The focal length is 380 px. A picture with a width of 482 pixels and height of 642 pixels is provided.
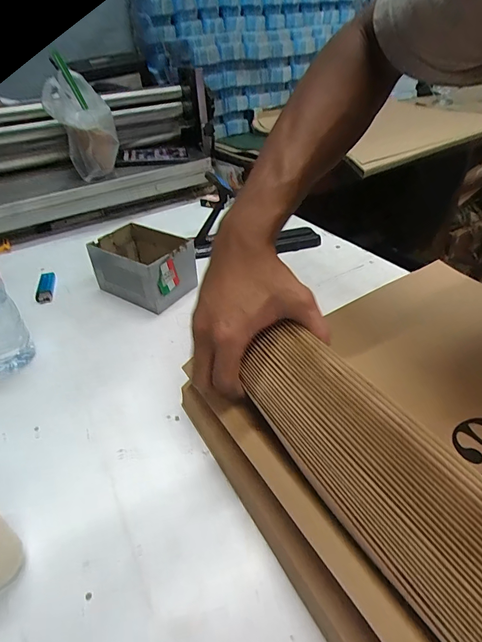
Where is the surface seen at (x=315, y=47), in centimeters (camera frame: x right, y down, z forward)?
(20.9, -76.7, 106.2)

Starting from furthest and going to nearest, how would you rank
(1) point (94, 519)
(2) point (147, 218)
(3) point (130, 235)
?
(2) point (147, 218), (3) point (130, 235), (1) point (94, 519)

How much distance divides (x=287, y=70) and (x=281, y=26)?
19.9cm

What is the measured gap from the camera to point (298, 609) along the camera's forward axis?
27.8 cm

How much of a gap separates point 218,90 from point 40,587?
3.544 ft

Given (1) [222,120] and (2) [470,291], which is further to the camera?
(1) [222,120]

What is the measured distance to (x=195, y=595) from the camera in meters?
0.289

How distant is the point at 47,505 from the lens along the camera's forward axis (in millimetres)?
351

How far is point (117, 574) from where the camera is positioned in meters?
0.301

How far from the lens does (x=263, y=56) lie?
1.036 meters

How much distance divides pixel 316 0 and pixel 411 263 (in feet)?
2.792

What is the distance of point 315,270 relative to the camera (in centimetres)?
64.9

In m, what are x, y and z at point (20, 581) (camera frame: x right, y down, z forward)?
(-0.173, 0.205, 0.298)

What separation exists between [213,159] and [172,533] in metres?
0.826

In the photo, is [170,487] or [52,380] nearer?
[170,487]

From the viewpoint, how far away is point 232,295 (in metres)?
0.296

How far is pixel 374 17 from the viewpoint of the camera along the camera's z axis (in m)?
0.310

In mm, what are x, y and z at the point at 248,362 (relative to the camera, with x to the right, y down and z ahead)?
(6, 35, 319)

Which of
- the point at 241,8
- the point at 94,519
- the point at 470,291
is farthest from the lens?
the point at 241,8

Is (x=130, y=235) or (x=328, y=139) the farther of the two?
(x=130, y=235)

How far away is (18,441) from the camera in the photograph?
401mm

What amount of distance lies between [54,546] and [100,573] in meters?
0.051

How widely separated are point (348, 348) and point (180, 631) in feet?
1.038
